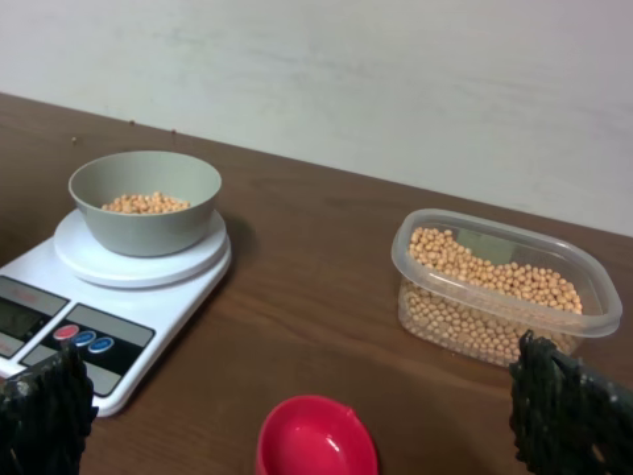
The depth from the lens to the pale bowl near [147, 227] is 30.2 cm.
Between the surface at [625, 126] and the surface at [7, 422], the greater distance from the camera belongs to the surface at [625, 126].
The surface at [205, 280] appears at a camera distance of 33.6 cm.
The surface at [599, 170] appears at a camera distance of 55.8 cm.
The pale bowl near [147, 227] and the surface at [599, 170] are 55.1 cm apart.
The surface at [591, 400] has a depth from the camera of 7.2 cm.
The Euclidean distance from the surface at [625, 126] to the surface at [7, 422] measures 64.3 cm.
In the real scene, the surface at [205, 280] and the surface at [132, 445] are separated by 13.0 cm, point to point.
